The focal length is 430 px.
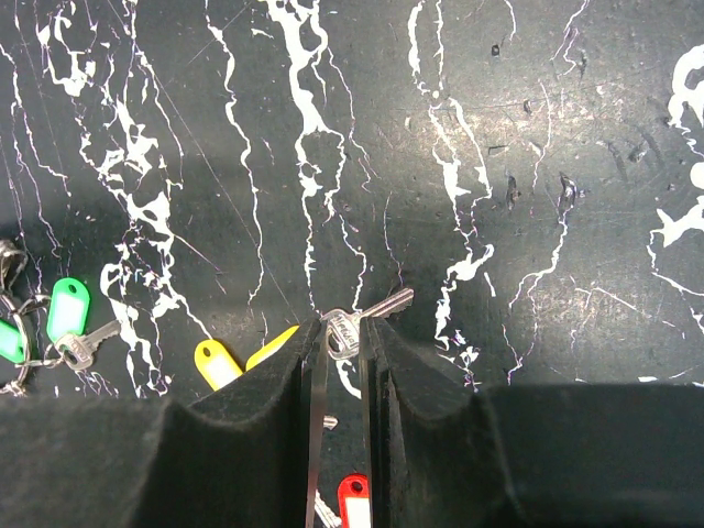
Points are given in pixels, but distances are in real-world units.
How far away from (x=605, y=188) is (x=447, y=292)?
0.247 feet

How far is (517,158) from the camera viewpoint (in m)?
0.176

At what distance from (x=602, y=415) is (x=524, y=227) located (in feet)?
0.522

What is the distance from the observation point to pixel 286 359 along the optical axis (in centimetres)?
10.4

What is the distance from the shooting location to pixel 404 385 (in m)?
0.086

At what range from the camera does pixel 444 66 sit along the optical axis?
6.98 inches

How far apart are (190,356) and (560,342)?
18.9 centimetres

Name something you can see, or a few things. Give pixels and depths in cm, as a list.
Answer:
- key (386, 303): 20.1 cm

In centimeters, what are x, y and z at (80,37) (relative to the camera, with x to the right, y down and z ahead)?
(-14.2, -12.0, 22.3)

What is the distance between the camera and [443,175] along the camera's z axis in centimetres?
18.5

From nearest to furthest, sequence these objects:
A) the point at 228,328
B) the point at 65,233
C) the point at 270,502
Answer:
1. the point at 270,502
2. the point at 228,328
3. the point at 65,233

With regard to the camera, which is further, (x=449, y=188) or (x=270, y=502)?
(x=449, y=188)

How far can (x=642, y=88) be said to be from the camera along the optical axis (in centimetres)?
16.0

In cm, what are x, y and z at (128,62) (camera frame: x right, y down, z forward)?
(-11.4, -10.5, 21.8)

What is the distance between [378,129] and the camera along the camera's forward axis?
0.621ft

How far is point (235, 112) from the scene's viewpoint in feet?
0.678

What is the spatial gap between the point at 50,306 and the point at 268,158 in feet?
0.573

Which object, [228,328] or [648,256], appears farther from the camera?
[228,328]
